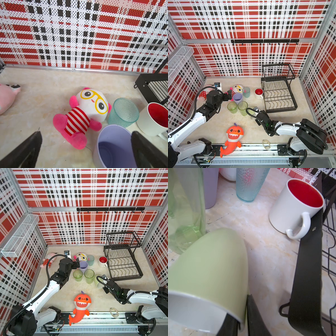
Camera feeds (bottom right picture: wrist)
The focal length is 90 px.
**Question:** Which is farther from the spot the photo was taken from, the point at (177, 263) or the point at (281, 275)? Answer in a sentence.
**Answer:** The point at (281, 275) lies farther out.

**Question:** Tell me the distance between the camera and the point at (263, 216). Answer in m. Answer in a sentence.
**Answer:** Its depth is about 0.256 meters.

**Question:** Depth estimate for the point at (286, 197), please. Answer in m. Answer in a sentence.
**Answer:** It's 0.188 meters away.

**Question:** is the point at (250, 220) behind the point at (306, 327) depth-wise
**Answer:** Yes

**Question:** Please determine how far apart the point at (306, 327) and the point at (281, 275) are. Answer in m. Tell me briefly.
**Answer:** Around 0.091 meters, point to point.

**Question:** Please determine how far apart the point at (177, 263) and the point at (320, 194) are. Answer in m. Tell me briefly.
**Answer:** Around 0.275 meters.

